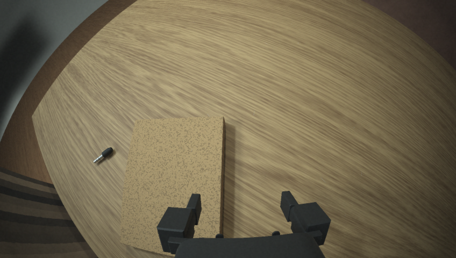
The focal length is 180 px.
my fingertips and the box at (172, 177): how far apart (millimeters)? Answer: 134
Project the fingertip-to-plug vector onto the approach axis: how long is it (millimeters)? Answer: 132
Which way is the plug from the fingertips, left or right, and how far (millimeters)? Use signs: + is right. Answer: -252
tool tip to the spot at (271, 222), distance please
Measure in millimeters. Answer: 112
Up or down from the gripper's aim in the wrist cam: how far to the plug (millimeters)? Use signs: + is down. Answer: -1
displacement to the spot at (306, 76), fingertip origin, gripper axes
Measure in millimeters. Count right and down and forward as positive. Answer: 143, -150, 191
vertical gripper-frame offset to the spot at (189, 156) (millimeters)? Use signs: + is down. Answer: -14
